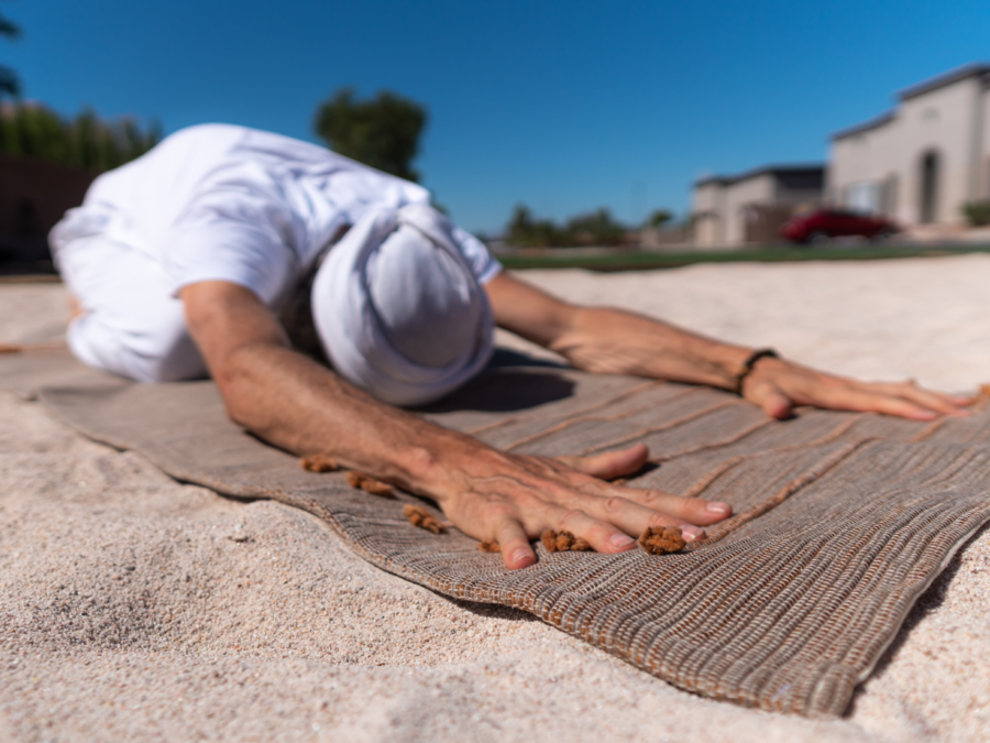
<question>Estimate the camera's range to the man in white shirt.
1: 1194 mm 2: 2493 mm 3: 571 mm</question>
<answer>1</answer>
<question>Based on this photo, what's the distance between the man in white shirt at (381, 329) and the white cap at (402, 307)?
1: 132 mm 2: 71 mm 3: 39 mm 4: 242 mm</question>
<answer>3</answer>
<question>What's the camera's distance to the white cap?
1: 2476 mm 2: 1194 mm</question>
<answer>2</answer>
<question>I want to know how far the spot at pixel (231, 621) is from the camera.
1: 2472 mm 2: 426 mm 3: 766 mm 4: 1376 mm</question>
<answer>3</answer>
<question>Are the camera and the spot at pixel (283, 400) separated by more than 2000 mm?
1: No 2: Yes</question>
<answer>1</answer>
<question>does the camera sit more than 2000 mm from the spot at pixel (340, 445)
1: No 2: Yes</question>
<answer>1</answer>
